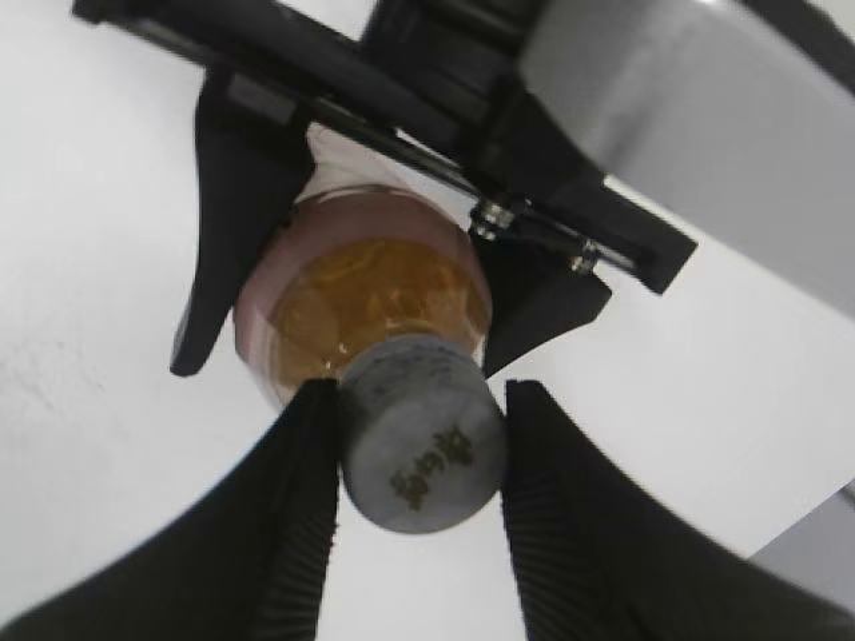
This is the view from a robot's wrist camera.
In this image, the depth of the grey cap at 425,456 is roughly 10.3cm.
